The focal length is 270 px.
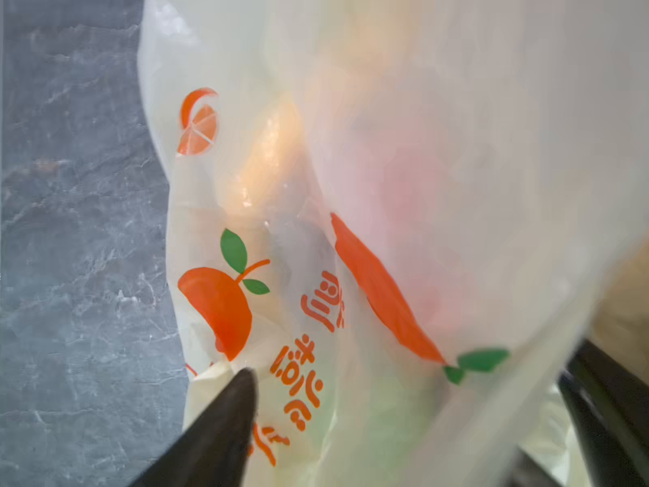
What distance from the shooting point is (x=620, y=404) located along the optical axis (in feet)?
0.208

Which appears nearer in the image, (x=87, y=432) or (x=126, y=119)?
(x=126, y=119)

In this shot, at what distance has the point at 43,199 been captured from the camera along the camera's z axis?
0.816 ft

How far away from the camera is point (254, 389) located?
3.40 inches

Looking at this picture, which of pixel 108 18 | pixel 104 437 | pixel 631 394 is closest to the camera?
pixel 631 394

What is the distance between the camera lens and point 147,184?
0.744ft

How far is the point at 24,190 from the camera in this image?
0.252 meters

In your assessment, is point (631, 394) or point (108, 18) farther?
point (108, 18)

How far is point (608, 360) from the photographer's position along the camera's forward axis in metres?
0.073

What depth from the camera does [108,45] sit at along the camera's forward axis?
225mm

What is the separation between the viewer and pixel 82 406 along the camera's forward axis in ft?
0.839

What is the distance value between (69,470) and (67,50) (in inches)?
13.26

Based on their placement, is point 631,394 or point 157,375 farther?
point 157,375

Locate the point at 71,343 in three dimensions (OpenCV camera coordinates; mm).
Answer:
(-216, 80, 254)

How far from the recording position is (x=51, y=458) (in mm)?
267

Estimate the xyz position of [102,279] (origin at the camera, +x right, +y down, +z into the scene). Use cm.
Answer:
(-18.4, 2.7, 24.2)

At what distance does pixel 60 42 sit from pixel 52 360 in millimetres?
252

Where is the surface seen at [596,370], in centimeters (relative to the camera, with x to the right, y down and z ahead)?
(7.6, 3.3, 7.2)

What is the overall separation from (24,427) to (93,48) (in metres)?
0.316

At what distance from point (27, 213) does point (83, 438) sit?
18.8 cm

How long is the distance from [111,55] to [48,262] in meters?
0.172

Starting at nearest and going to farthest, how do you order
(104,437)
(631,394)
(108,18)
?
1. (631,394)
2. (108,18)
3. (104,437)

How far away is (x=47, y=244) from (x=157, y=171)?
12.2 centimetres
